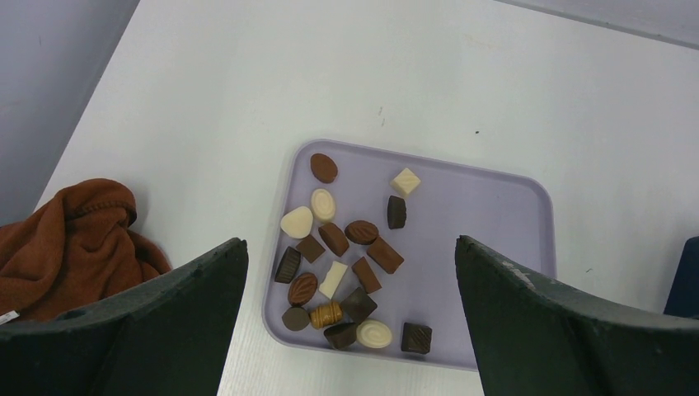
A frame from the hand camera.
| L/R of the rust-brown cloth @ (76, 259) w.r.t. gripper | Left. |
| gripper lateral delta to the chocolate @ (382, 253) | Right by 30 mm. |
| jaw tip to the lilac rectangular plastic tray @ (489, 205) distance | 312 mm. |
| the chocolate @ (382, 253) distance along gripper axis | 108 mm. |
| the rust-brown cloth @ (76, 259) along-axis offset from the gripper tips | 66 mm. |
